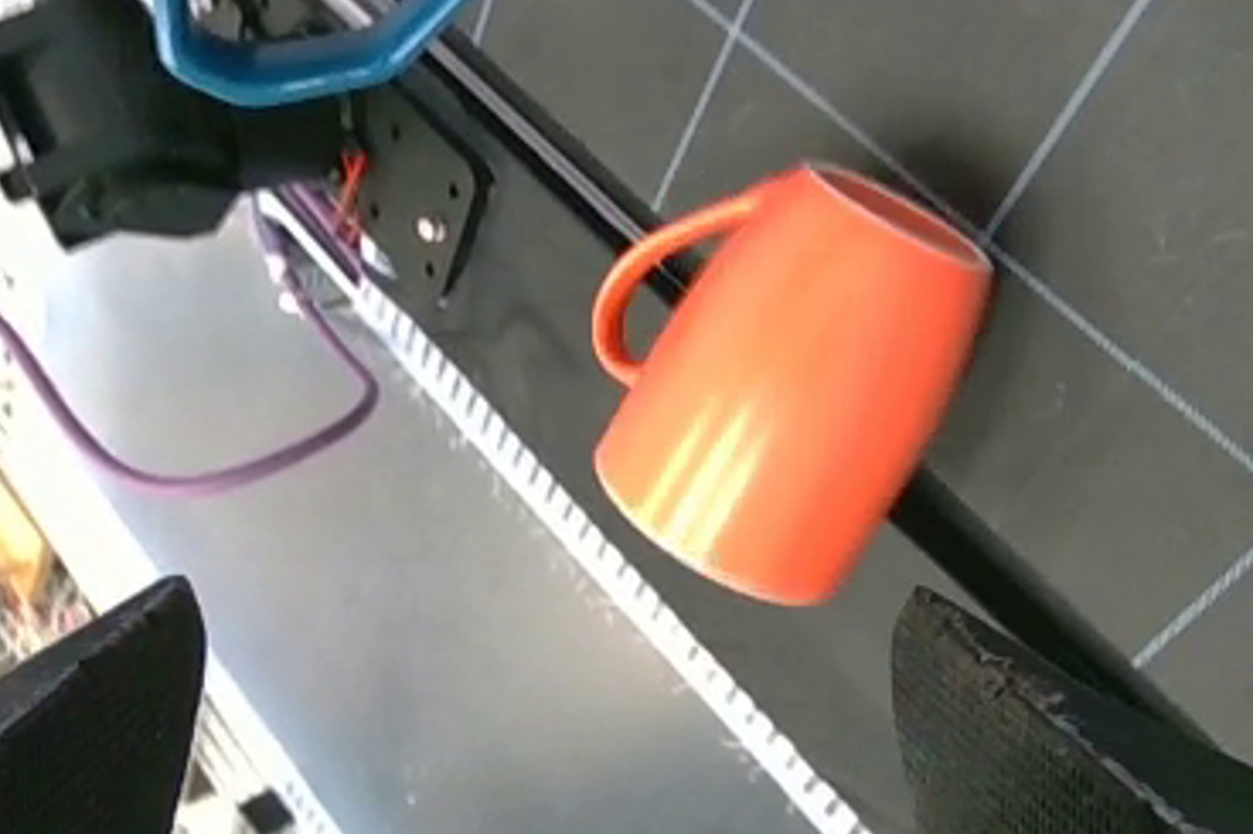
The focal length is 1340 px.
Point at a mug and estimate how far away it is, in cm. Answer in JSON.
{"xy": [781, 410], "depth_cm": 34.4}
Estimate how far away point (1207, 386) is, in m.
0.338
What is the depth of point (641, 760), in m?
0.555
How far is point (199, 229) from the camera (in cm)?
52.0
